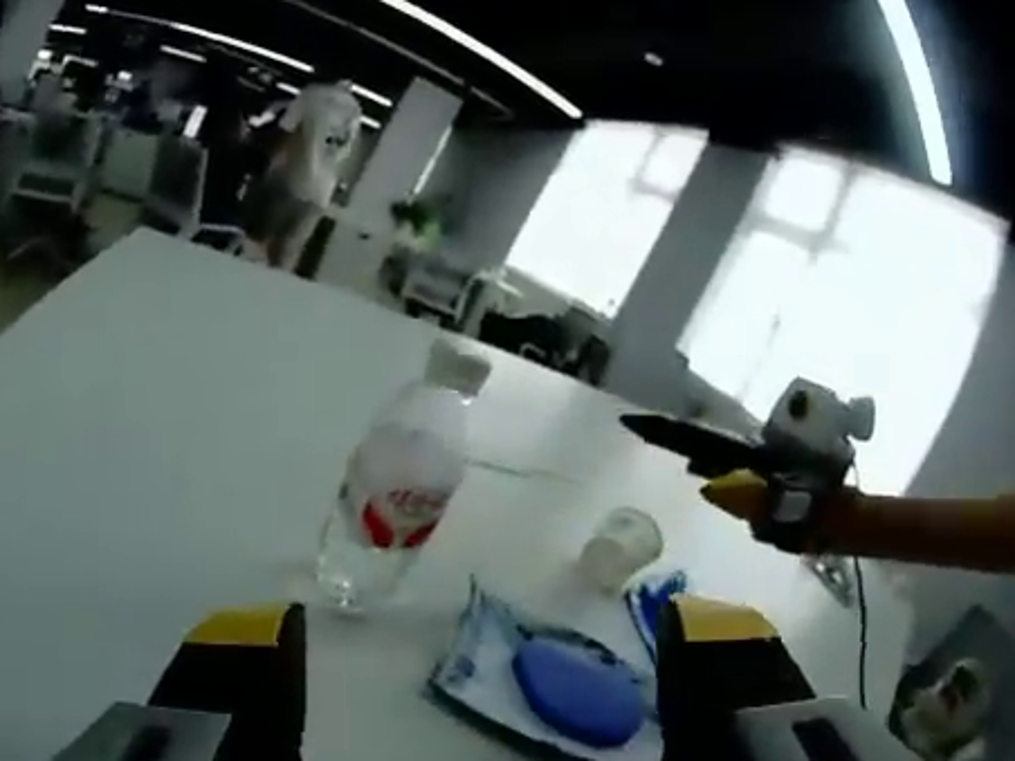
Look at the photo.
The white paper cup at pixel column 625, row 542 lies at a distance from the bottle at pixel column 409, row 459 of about 11.1 inches.
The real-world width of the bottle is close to 2.3 inches.
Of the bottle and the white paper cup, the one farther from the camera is the white paper cup.
